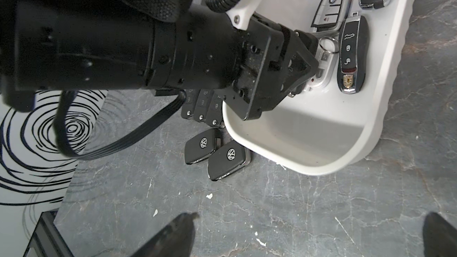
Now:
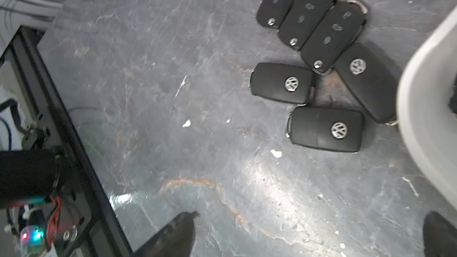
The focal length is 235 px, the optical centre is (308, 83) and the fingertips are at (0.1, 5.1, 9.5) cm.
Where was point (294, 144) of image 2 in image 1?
[216, 182]
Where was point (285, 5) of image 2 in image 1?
[194, 99]
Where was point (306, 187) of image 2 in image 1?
[229, 207]
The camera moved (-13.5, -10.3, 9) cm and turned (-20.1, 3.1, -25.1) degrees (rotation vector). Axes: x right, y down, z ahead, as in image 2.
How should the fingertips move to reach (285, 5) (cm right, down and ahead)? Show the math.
In image 1: (194, 99)
Lens distortion: small
With the camera's turn undone = (194, 99) rotated by (20.1, -3.1, 25.1) degrees = (192, -43)
Parallax in x = 192 - 285 = -93 px
Pixels from centre = 192 - 308 = -116 px
Depth = (focal length * move right - pixels from centre * move ahead) / parallax = (235 * (-13.5) - (-116) * 9) / (-93) = (-3172.5 - (-1044)) / (-93) = -2128.5 / (-93) = 22.9 cm
Right of the camera: about -2.2 cm
Down from the camera: about -7.1 cm
Offset = (right, down, depth) - fingertips = (-2.2, -7.1, 22.9) - (0.1, 5.1, 9.5) = (-2.3, -12.2, 13.4) cm
Would the fingertips close on that exact spot? no
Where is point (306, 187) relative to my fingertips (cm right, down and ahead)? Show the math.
In image 1: (229, 207)
Lens distortion: small
With the camera's turn undone = (229, 207) rotated by (20.1, -3.1, 25.1) degrees = (197, 76)
Parallax in y = 76 - 187 = -111 px
Pixels from centre = 76 - 83 = -7 px
Depth = (focal length * move down - pixels from centre * move ahead) / parallax = (235 * (-10.3) - (-7) * 9) / (-111) = (-2420.5 - (-63)) / (-111) = -2357.5 / (-111) = 21.2 cm
Right of the camera: about -0.2 cm
Down from the camera: about 8.7 cm
Offset = (right, down, depth) - fingertips = (-0.2, 8.7, 21.2) - (0.1, 5.1, 9.5) = (-0.3, 3.6, 11.7) cm
Would the fingertips close on that exact spot? no
